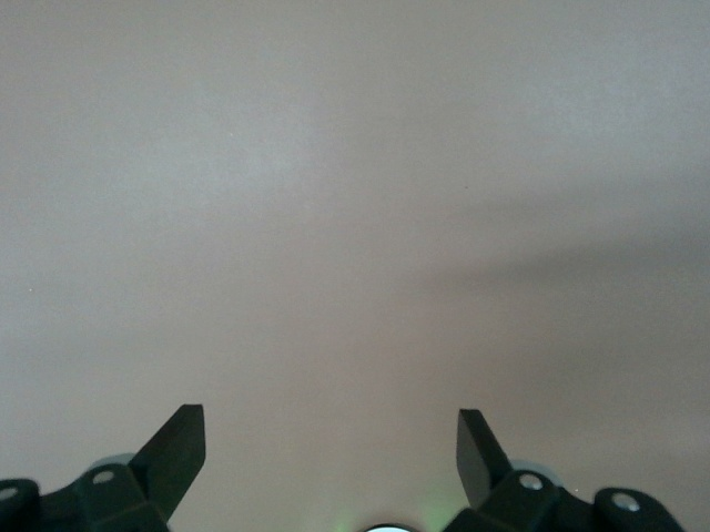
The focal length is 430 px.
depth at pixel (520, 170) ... 0.565 m
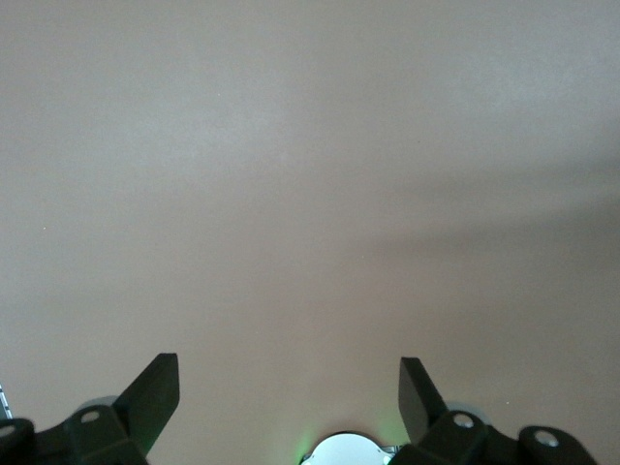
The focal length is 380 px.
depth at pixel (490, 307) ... 0.641 m
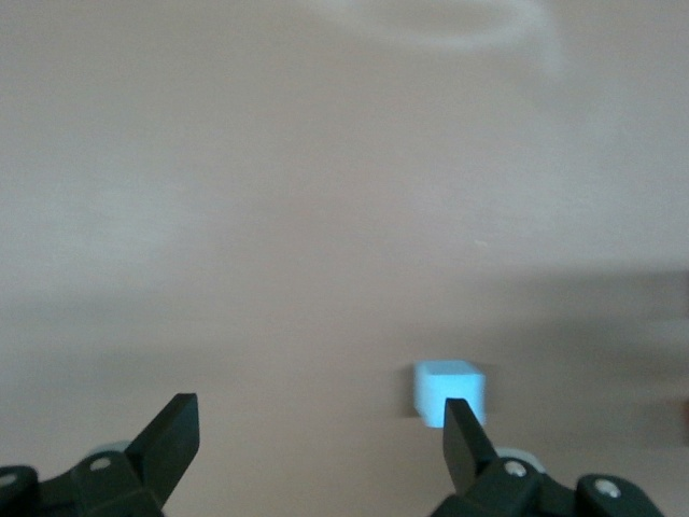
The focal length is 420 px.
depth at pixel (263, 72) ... 0.501 m
